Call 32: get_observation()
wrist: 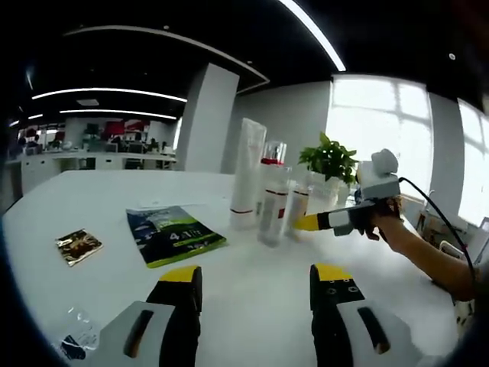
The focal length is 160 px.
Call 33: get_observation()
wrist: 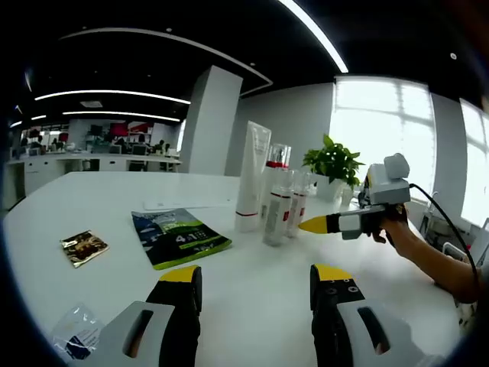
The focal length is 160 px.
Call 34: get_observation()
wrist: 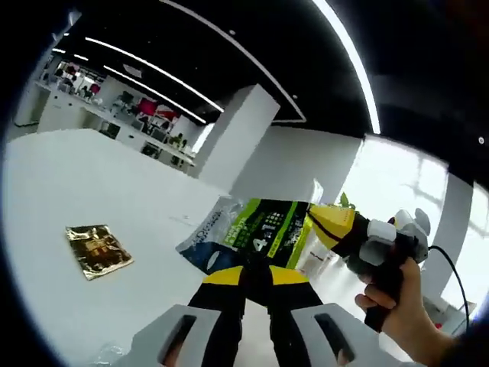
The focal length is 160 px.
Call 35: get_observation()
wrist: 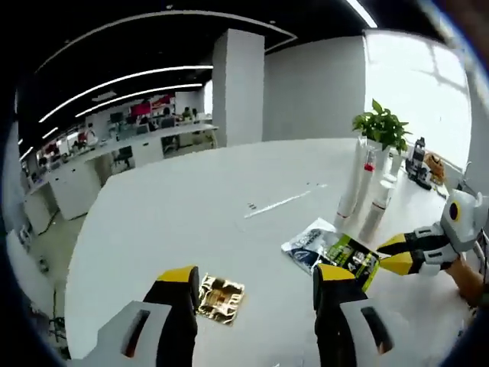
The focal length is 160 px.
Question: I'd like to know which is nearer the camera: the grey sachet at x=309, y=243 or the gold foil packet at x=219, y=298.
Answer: The gold foil packet.

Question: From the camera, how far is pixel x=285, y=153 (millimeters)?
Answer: Roughly 757 mm.

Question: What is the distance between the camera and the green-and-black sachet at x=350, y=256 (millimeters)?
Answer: Roughly 226 mm.

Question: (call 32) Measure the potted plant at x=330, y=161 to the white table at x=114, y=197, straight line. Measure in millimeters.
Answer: Roughly 941 mm.

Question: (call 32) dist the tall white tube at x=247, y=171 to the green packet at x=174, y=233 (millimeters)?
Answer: Roughly 147 mm.

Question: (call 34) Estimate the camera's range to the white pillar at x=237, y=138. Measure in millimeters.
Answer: Roughly 2525 mm.

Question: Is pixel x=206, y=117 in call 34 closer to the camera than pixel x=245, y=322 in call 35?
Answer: No.

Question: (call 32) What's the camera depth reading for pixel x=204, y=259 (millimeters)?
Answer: Roughly 178 mm.

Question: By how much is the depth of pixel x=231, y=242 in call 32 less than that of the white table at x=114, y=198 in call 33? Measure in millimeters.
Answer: 49 mm.

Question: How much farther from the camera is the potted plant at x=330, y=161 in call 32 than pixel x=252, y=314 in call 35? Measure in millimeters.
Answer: 647 mm.

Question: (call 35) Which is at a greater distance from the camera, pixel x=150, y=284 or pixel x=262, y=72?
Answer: Pixel x=262, y=72.

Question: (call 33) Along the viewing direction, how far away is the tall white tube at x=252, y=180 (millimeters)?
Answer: Roughly 264 mm.

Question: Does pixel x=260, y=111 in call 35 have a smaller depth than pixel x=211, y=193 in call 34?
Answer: No.

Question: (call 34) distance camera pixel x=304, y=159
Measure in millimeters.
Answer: Roughly 2710 mm.

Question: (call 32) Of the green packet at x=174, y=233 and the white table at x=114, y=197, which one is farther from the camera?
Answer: The white table.

